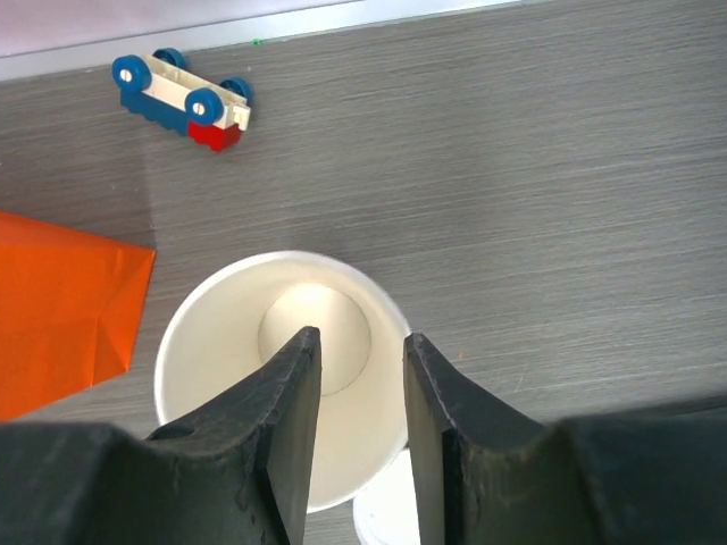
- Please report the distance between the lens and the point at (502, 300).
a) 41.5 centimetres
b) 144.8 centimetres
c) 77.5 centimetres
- a) 41.5 centimetres
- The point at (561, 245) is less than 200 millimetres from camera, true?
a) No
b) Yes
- a) No
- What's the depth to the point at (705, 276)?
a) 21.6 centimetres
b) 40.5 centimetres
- b) 40.5 centimetres
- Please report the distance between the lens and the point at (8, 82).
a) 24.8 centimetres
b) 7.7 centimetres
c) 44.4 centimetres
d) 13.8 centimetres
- c) 44.4 centimetres
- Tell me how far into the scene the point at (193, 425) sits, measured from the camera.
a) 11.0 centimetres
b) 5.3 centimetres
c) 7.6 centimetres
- c) 7.6 centimetres
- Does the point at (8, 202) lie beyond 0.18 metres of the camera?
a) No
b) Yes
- b) Yes
